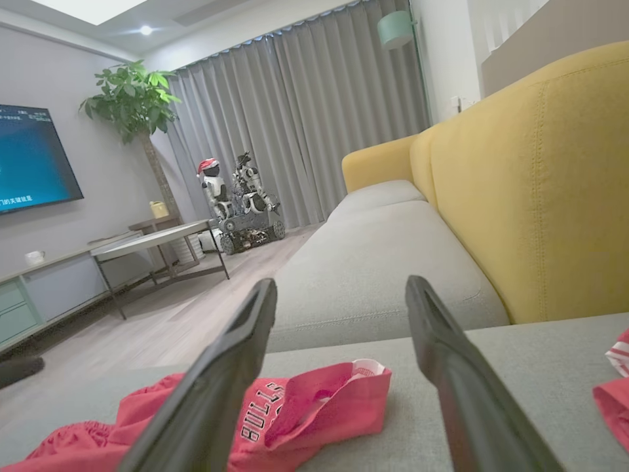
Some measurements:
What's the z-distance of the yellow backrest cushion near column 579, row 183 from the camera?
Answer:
15.9 in
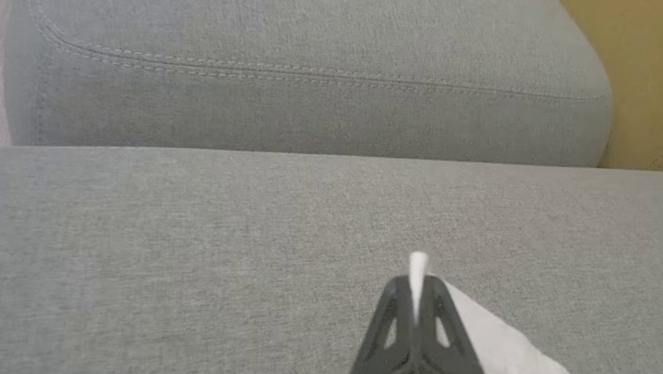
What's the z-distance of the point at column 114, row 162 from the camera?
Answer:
8.6 in
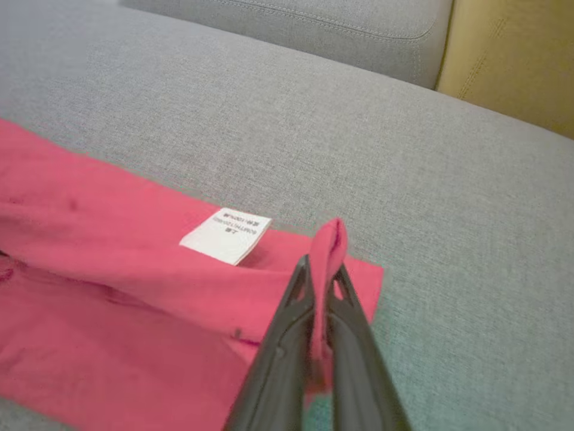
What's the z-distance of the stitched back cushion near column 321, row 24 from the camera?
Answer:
17.4 in
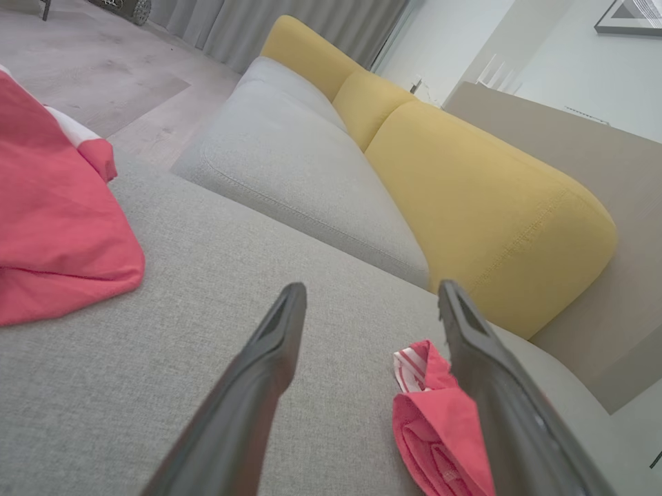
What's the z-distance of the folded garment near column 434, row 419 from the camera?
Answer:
8.4 in
